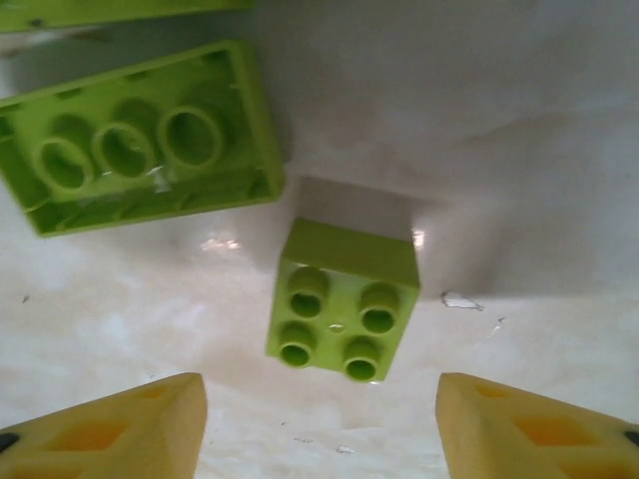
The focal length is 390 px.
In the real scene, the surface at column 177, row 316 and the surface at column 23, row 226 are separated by 5.1 cm, point to point.
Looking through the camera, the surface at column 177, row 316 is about 12.5 cm away.
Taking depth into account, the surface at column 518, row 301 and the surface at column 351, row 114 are 6.7 cm apart.
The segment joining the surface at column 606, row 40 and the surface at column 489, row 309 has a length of 6.7 cm.
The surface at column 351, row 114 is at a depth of 8.6 cm.
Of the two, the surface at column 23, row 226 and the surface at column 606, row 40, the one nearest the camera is the surface at column 606, row 40.
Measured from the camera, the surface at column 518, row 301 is 10.6 cm away.
